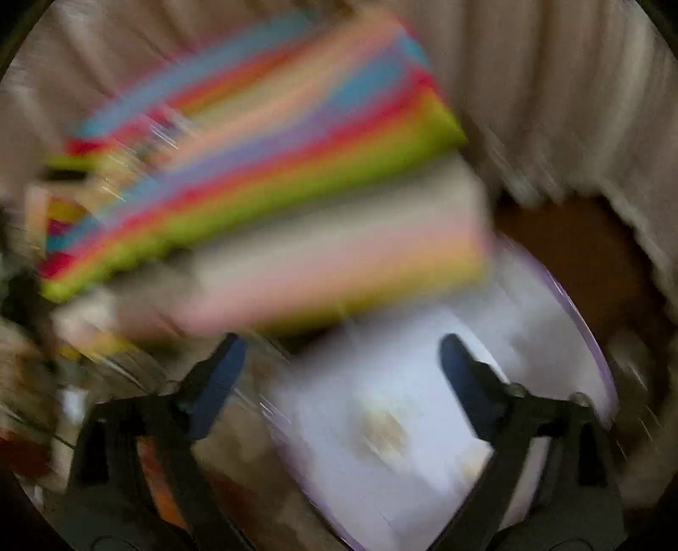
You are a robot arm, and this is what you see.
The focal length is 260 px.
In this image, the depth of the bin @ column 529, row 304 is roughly 22.8 cm.
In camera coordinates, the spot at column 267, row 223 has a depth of 28.7 cm.
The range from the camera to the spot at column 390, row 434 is 23.2 cm.
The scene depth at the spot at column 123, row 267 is 29.8 cm.
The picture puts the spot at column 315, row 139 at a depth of 33.9 cm.
